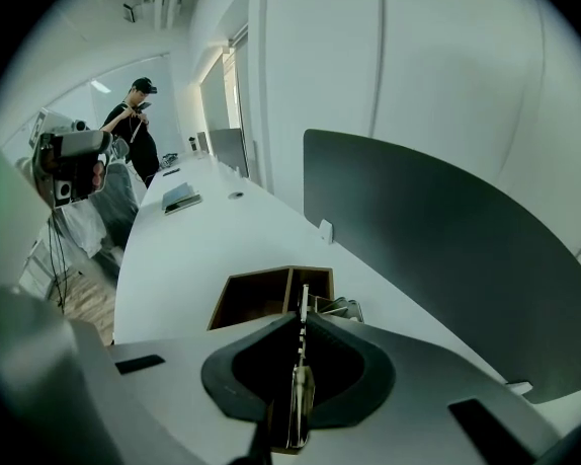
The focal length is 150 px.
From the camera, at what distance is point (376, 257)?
0.294 metres

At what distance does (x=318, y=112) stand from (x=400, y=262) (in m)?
0.444

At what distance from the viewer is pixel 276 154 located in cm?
63.7

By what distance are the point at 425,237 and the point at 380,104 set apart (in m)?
0.290

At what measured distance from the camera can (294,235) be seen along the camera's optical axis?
1.401ft

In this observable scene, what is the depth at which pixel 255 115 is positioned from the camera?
58.7 cm

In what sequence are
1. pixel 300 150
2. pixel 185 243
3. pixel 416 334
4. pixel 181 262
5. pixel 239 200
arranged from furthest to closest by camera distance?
pixel 239 200 → pixel 300 150 → pixel 185 243 → pixel 181 262 → pixel 416 334

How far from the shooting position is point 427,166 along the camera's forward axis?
0.490ft

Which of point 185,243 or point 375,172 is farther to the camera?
point 185,243

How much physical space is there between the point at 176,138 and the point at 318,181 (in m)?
2.811

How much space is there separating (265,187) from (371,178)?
64.1 centimetres

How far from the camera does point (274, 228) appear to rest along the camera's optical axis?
45.6 centimetres

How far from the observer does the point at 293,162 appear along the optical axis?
0.569 metres

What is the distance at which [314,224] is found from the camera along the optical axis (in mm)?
427

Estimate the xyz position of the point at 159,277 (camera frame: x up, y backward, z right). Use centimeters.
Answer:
(-11.8, -33.7, -35.7)

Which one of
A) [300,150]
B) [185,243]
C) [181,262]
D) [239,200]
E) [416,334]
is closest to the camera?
[416,334]

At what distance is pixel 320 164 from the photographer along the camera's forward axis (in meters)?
0.310

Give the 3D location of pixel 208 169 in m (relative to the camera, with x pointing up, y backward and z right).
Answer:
(0.468, -1.031, -0.617)

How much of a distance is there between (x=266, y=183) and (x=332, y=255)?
1.864ft

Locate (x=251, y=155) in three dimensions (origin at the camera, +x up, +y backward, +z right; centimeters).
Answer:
(41.3, -76.6, -21.2)

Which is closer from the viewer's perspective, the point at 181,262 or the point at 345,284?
the point at 345,284

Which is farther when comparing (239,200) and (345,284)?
(239,200)

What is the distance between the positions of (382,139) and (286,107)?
1.205 ft
